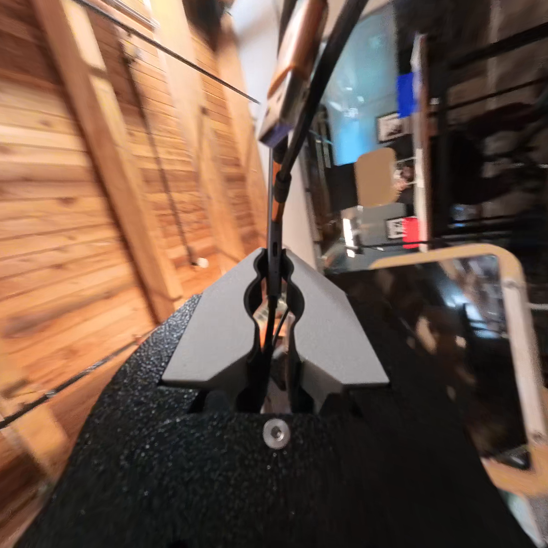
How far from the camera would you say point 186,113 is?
2922mm

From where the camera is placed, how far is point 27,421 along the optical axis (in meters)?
1.42

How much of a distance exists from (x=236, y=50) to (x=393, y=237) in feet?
12.34

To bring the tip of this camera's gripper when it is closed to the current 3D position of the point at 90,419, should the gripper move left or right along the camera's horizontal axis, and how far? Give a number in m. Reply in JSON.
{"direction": "left", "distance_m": 0.044}

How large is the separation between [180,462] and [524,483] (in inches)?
18.49

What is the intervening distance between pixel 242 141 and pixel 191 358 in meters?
4.58

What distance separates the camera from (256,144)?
391.6cm

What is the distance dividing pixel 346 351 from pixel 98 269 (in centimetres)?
262.6

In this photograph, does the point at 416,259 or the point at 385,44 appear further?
the point at 385,44

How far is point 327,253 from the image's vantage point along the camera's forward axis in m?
4.36

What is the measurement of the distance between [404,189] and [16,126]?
114.74 inches

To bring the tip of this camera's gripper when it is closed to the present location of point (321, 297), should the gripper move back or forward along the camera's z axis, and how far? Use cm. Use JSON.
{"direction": "back", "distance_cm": 5.8}

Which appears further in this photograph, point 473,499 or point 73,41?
point 73,41

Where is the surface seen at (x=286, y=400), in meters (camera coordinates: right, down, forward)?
(0.036, 0.360, 0.655)

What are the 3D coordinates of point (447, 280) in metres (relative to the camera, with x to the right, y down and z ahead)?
(0.299, 0.012, 0.397)

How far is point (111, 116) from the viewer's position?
193.0cm

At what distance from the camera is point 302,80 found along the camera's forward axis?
0.07 metres

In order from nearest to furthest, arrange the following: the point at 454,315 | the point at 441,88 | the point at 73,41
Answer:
the point at 454,315 → the point at 441,88 → the point at 73,41

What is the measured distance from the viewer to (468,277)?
0.38 metres

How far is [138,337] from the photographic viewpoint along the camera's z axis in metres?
1.87

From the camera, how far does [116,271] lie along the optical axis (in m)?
2.26

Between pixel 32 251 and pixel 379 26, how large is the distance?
4456 millimetres

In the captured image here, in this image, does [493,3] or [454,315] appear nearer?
[454,315]

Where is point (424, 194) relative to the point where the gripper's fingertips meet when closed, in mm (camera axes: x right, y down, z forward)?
(908, -461, 1232)

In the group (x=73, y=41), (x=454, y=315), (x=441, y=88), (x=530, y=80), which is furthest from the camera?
(x=530, y=80)

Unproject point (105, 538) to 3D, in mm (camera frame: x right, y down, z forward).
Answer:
(-27, 42, 37)

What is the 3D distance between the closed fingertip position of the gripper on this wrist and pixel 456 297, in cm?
38.5
